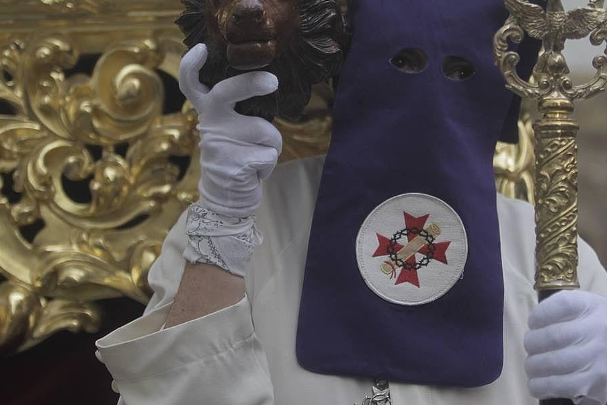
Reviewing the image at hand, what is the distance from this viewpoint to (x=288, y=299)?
3.75 metres

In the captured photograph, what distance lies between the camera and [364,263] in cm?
370

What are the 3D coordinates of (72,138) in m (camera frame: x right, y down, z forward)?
(-0.37, -0.10, 4.30)

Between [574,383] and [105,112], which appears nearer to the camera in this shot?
[574,383]

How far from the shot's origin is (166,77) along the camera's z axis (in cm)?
441

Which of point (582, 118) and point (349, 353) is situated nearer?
point (349, 353)

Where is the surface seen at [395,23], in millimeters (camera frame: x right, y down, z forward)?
(128, -248, 3737)

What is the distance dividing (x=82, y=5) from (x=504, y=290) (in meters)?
0.86

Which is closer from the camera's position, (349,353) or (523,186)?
(349,353)

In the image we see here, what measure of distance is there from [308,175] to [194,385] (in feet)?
2.00

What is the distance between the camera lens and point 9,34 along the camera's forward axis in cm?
431

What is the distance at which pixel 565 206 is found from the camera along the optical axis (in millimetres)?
3314

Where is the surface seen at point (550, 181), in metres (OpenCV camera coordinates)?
(0.30, -0.03, 3.32)

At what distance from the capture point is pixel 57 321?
4.23 m

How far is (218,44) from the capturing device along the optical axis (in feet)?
11.3

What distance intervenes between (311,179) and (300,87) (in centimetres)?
38

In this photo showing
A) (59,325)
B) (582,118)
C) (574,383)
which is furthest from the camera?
(582,118)

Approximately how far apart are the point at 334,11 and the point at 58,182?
2.77ft

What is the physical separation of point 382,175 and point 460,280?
0.19 metres

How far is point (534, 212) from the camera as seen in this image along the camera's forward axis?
4054 mm

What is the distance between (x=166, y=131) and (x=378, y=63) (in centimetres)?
62

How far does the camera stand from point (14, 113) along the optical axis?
4.39 metres

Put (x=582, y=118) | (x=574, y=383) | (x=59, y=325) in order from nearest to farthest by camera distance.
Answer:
(x=574, y=383)
(x=59, y=325)
(x=582, y=118)
